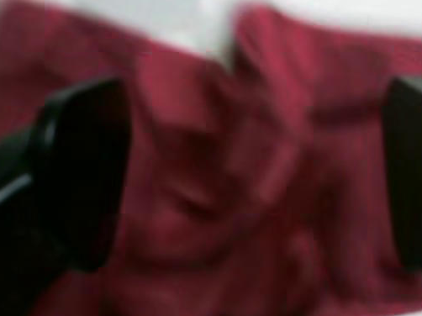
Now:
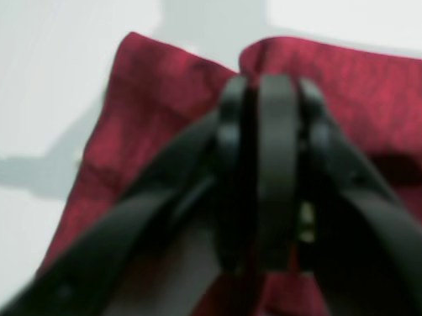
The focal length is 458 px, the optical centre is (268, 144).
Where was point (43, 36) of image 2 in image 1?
out of view
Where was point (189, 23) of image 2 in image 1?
out of view
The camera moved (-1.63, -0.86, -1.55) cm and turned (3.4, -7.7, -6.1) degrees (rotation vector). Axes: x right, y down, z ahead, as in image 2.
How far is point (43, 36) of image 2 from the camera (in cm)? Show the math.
Same point in image 1: out of view, so can't triangulate
Estimated depth: about 17.3 cm
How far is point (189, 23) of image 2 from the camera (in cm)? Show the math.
Same point in image 1: out of view, so can't triangulate
Estimated depth: about 16.5 cm
